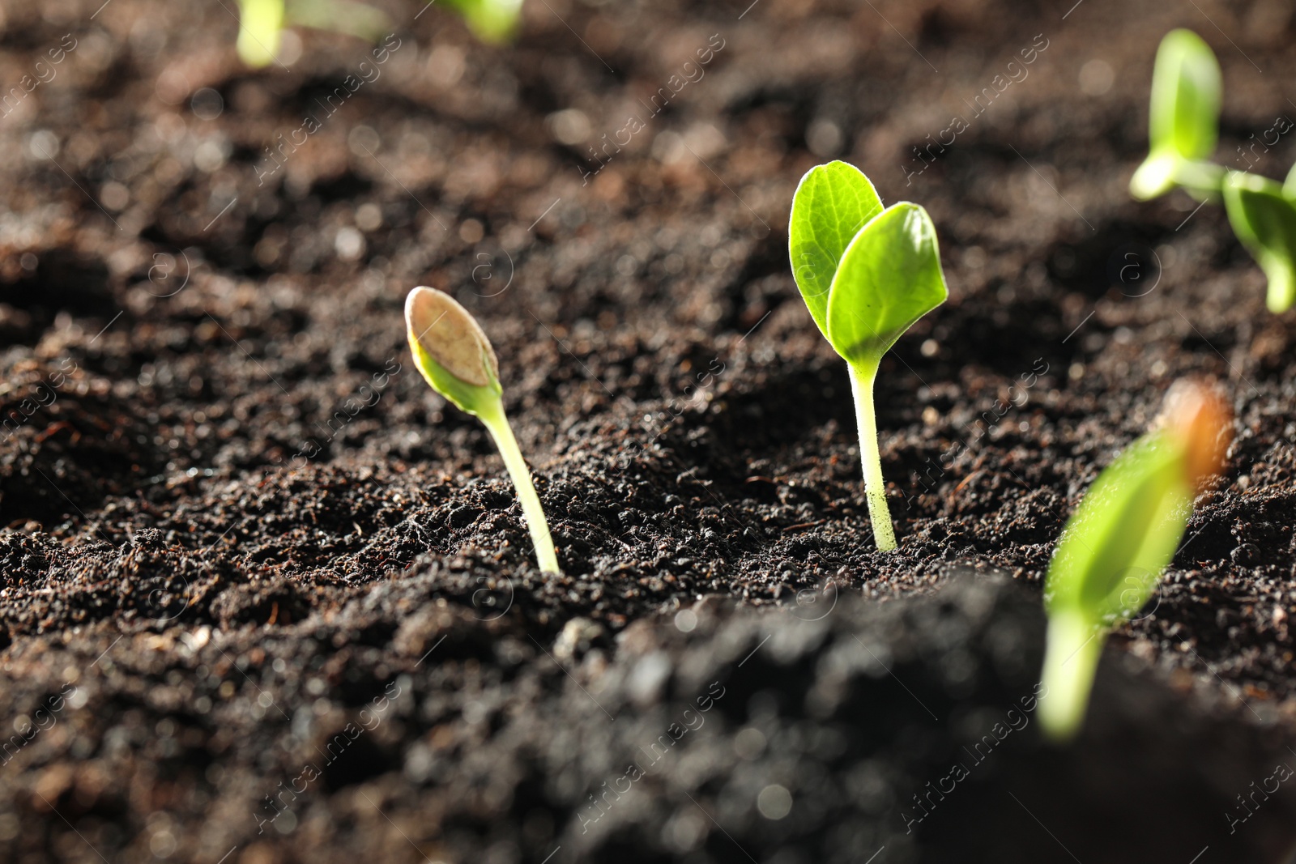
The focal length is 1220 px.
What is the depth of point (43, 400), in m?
0.20
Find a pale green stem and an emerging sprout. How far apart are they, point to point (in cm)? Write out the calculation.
Pale green stem: pixel (871, 453), depth: about 16.7 cm
Emerging sprout: pixel (862, 291), depth: about 15.1 cm
Offset in the image plane: about 2.1 cm
Depth offset = 16.7 - 15.1 = 1.6 cm
Distance = sqrt(offset in the image plane^2 + depth offset^2) = sqrt(2.1^2 + 1.6^2) = 2.6 cm
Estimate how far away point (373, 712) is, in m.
0.14
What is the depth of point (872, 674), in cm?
12.3
